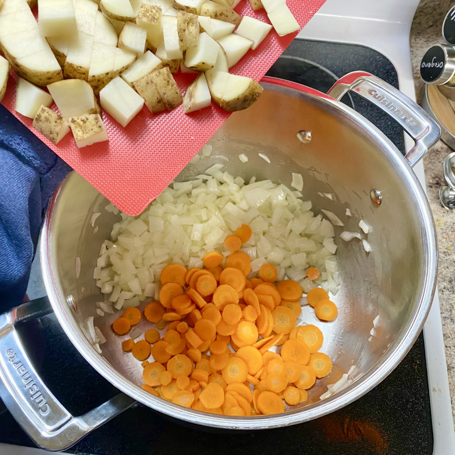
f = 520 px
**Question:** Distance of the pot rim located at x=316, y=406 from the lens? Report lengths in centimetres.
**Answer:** Its depth is about 30.2cm.

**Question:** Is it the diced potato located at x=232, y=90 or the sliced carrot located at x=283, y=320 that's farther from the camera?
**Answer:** My answer is the sliced carrot.

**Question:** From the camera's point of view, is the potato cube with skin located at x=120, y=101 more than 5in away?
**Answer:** Yes

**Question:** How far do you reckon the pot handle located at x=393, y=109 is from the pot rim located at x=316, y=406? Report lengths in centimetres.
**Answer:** Best guess: 20.7cm.

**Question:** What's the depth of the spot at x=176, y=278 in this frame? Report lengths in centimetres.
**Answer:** Somewhere near 44.3cm.

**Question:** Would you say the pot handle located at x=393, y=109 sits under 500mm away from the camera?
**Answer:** Yes

